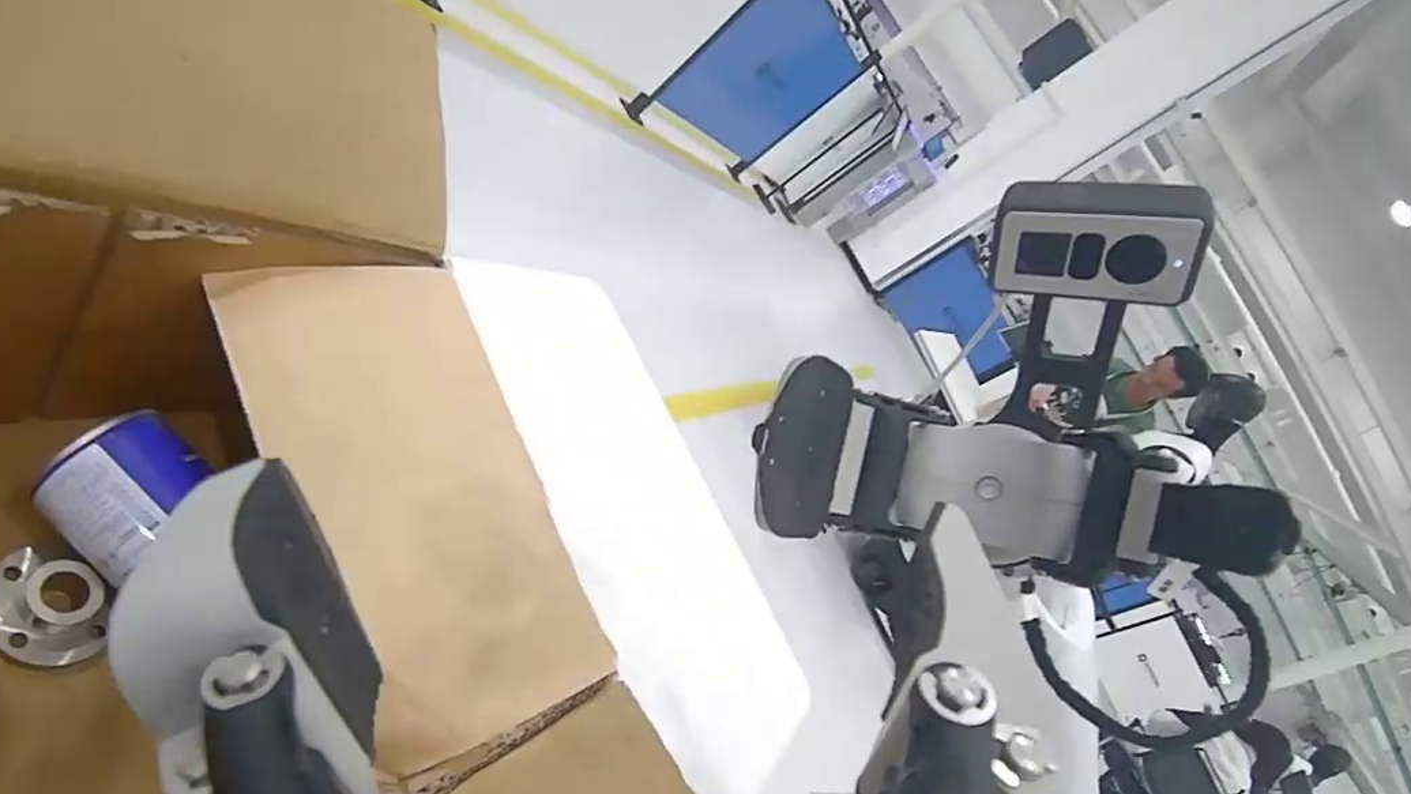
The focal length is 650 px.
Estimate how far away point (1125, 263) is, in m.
0.217
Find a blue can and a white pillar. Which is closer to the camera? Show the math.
Blue can: pixel (123, 477), depth ≈ 27.6 cm
White pillar: pixel (1139, 87), depth ≈ 422.7 cm
Comparison: 27.6 < 422.7
Answer: blue can
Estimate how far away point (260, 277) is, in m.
0.283
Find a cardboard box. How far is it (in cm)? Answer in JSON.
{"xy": [26, 87], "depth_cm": 19.4}
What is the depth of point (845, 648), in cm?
247.0
